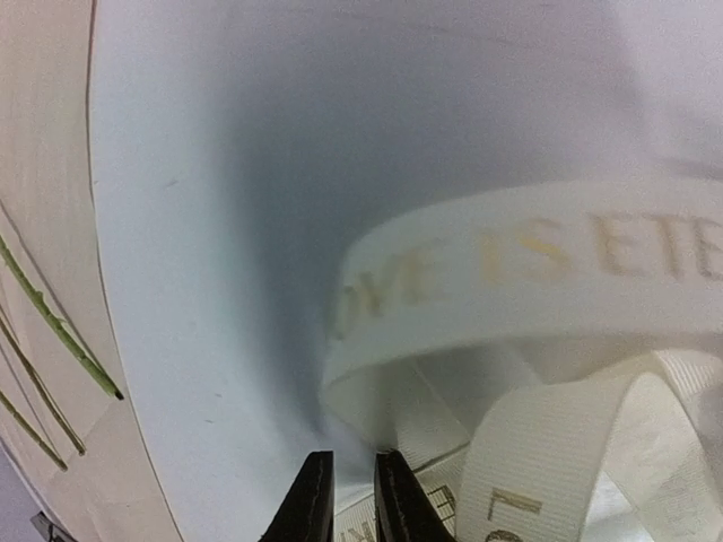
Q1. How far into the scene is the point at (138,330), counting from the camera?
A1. 12.1cm

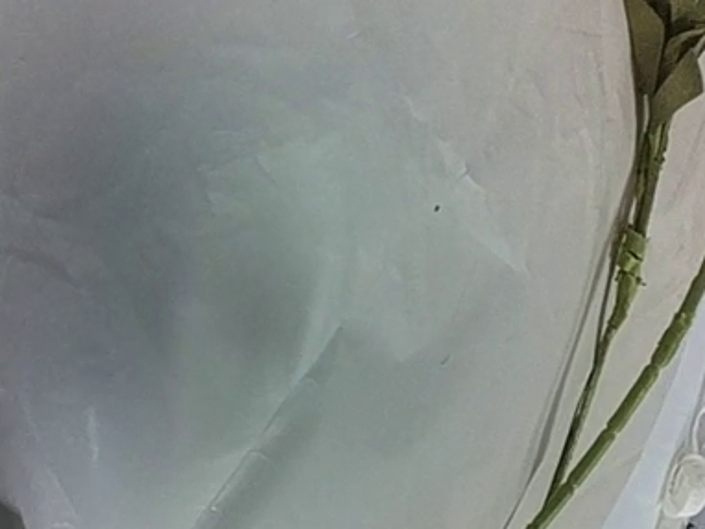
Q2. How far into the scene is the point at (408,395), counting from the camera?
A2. 15.5cm

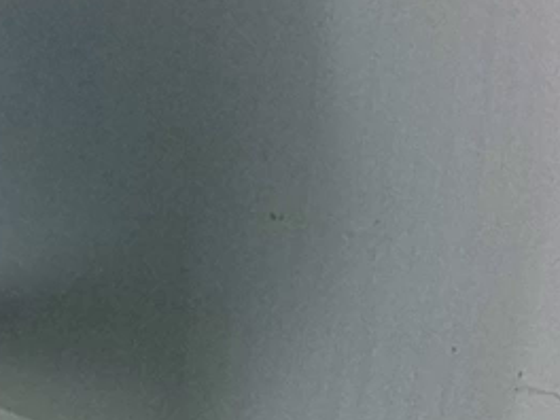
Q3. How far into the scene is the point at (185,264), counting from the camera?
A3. 10.0cm

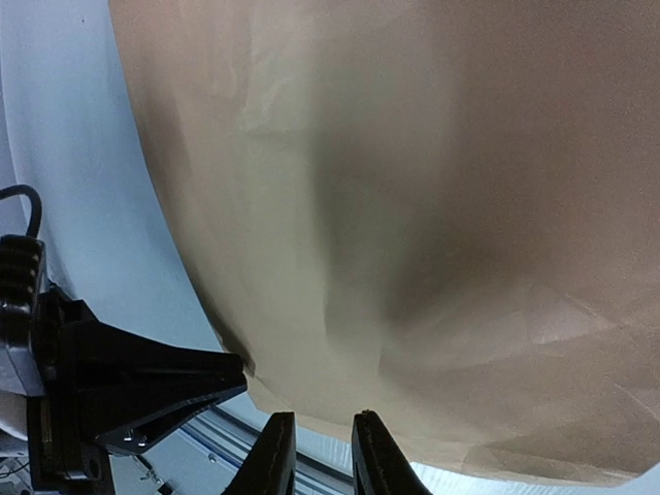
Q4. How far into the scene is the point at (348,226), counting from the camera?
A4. 14.3cm

